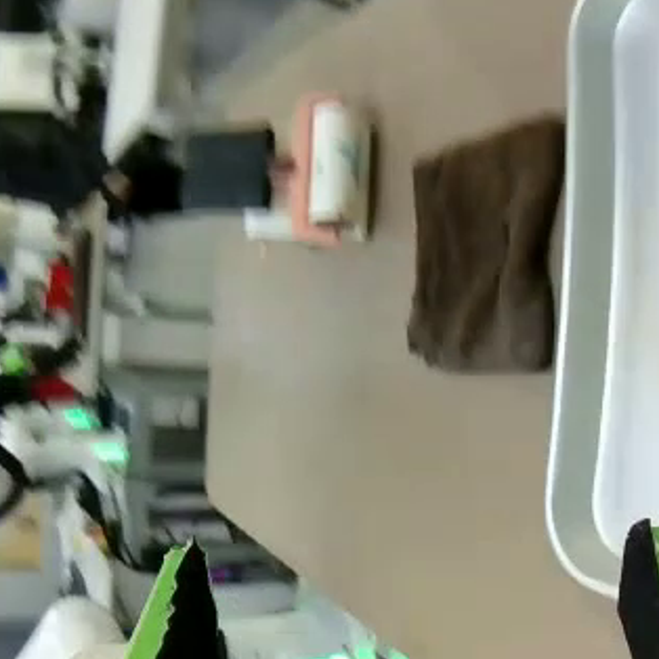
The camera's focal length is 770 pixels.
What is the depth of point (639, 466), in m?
0.381
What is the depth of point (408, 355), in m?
0.621
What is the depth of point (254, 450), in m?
0.936
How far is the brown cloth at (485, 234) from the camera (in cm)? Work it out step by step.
Physical size ≈ 16.4 cm
Opposite edges: (480, 369), (490, 136)
Apparent size = sqrt((490 - 480)^2 + (369 - 136)^2) = 233 px
Depth = focal length * physical size / apparent size = 770 * 16.4 / 233 = 54.2 cm
